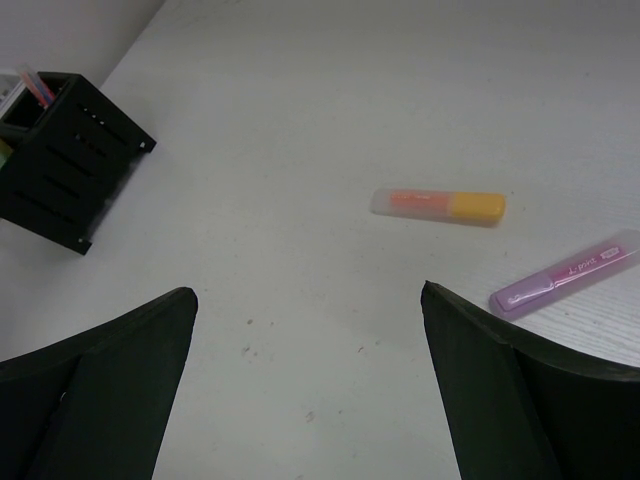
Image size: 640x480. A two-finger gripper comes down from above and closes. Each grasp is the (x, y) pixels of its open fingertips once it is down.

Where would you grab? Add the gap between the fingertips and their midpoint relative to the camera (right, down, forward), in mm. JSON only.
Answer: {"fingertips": [[437, 229], [448, 186]], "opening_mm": 44, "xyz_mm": [110, -32, 359]}

